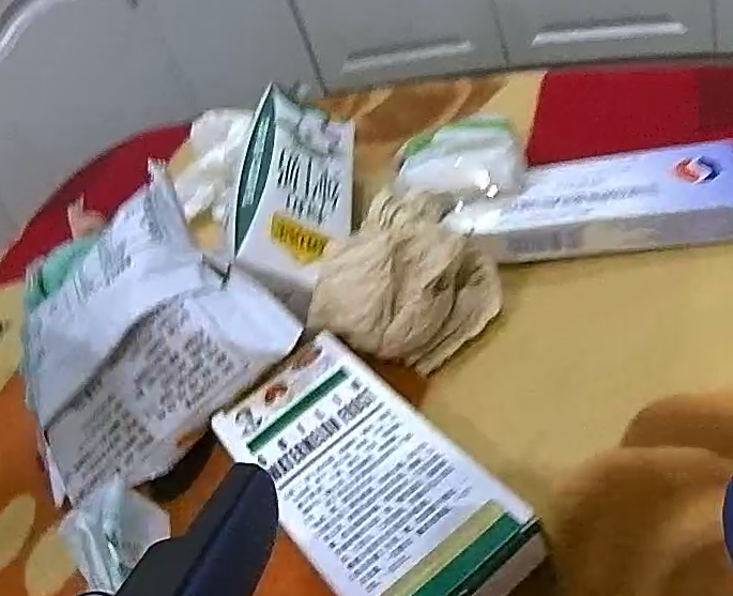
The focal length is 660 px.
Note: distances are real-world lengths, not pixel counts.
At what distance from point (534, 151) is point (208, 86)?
1.001 metres

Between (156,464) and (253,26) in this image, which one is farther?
(253,26)

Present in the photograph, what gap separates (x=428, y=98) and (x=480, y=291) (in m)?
0.195

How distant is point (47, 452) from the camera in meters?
0.248

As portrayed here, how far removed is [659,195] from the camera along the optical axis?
22.4 cm

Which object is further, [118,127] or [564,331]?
[118,127]

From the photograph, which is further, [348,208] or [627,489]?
[348,208]

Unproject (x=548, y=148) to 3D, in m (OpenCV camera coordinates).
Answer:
(0.087, -0.073, 0.306)

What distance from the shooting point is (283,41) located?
1408 mm

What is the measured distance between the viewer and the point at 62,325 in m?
0.225

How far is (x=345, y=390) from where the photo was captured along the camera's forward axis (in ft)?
0.665

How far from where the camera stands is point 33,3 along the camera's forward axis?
0.792 m

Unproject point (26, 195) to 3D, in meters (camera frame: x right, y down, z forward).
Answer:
(-0.472, -0.136, 0.812)

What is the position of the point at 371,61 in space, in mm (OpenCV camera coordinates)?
(-1, -551, 1480)

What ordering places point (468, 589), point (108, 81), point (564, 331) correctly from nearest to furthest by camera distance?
1. point (468, 589)
2. point (564, 331)
3. point (108, 81)

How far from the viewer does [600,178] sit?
243 mm

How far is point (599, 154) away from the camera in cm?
28.9

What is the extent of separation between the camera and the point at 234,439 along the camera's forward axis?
0.205 meters

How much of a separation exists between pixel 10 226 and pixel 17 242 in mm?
385

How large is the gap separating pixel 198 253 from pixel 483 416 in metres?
0.107

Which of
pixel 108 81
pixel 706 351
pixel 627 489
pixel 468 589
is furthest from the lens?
pixel 108 81

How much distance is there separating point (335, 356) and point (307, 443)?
0.109 ft

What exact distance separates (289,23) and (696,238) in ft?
4.550
